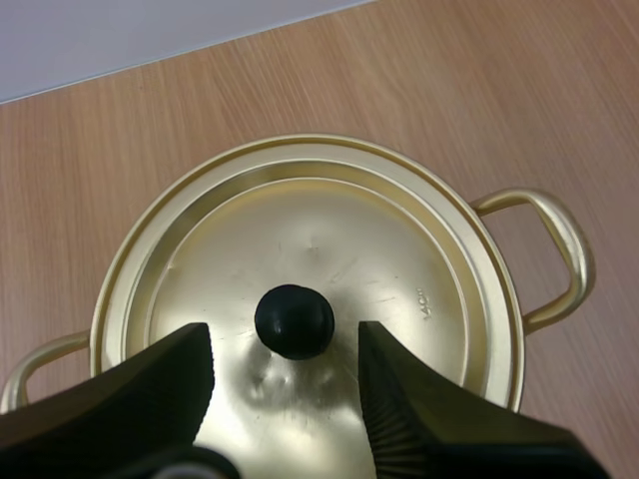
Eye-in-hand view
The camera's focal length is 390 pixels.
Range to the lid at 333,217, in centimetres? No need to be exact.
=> 17 centimetres
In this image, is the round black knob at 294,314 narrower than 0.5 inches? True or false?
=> False
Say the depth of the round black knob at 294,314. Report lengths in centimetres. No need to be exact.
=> 13 centimetres
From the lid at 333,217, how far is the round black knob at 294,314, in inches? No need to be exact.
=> 2 inches
